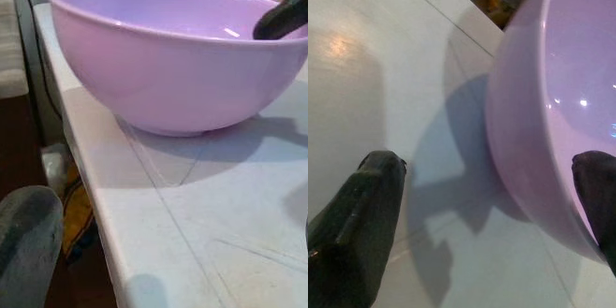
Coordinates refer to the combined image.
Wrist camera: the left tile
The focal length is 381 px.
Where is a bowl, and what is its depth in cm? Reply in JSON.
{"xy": [176, 49], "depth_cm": 15.3}
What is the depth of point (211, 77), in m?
0.165
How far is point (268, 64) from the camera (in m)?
0.165
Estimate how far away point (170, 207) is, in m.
0.168
